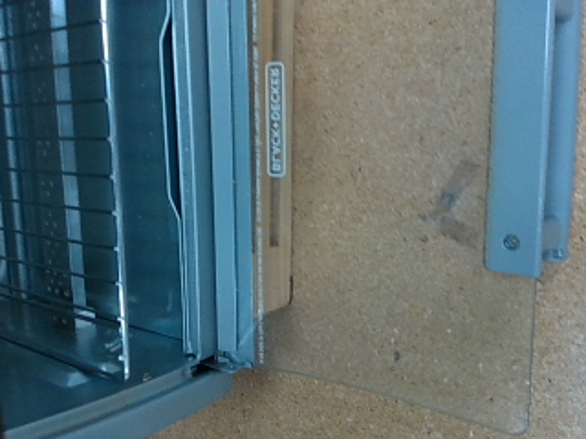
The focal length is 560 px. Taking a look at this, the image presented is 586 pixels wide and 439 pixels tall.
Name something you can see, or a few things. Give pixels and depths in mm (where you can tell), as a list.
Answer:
- glass door [394,256]
- handle [546,128]: 229 mm

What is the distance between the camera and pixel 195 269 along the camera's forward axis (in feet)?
1.051

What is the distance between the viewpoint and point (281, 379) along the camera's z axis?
405 millimetres

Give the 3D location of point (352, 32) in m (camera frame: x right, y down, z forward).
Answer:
(0.030, -0.113, 0.340)

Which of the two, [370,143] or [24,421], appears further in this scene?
[370,143]

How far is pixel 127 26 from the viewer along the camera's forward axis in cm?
33.9

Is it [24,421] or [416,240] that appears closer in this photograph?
[24,421]

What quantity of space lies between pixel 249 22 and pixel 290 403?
259mm

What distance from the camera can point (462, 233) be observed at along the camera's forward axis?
0.316 meters

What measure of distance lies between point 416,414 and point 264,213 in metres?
0.155

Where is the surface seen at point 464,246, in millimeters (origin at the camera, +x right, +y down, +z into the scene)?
(91, 16, 316)

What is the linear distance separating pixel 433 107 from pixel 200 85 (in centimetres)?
13.0

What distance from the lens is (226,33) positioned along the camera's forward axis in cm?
30.5

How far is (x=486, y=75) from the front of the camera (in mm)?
298

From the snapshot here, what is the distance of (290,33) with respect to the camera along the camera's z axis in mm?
358

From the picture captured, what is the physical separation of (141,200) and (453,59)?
0.671 ft

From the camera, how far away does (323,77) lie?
355 millimetres
